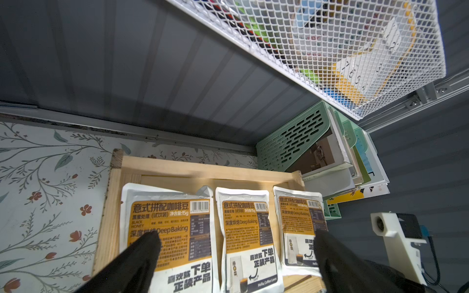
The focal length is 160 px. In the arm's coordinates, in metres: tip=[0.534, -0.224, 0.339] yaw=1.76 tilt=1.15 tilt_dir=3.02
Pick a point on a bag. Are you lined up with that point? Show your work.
Bag: at (176, 214)
Spot straight below the gripper: (182, 247)
Gap right in the picture ≈ -0.011 m
Gap up in the picture ≈ 0.027 m
Picture right, in the arm's axes = (cos(yaw), sin(yaw)) = (cos(1.76), sin(1.76)) = (-0.188, 0.982)
Picture up, in the arm's axes = (-sin(yaw), cos(yaw)) = (-0.982, -0.188)
Move = gap right × picture right + gap up × picture up = -0.011 × (-0.188, 0.982) + 0.027 × (-0.982, -0.188) = (-0.024, -0.016) m
Goal = tip + move = (0.534, -0.224) + (-0.024, -0.016) = (0.510, -0.240) m
Length of the move = √((-0.024)² + (-0.016)²) = 0.029 m
Lined up (within 0.02 m)? 0.029 ≥ 0.02, so no
